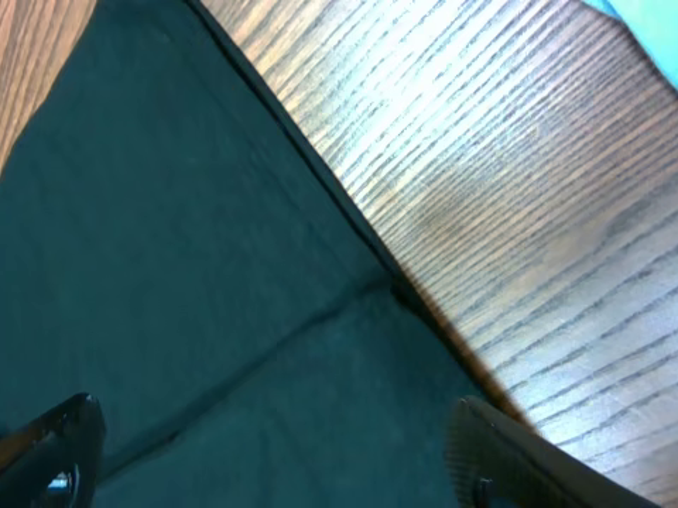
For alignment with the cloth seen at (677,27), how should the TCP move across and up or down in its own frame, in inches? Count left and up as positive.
(-5, 3)
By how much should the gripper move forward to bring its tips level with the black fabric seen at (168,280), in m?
0.16
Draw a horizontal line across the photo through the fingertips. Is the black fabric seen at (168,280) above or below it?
above
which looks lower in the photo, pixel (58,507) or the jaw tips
pixel (58,507)
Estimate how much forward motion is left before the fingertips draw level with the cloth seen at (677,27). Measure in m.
0.08
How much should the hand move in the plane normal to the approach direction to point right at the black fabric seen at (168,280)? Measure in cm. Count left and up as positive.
(6, -5)
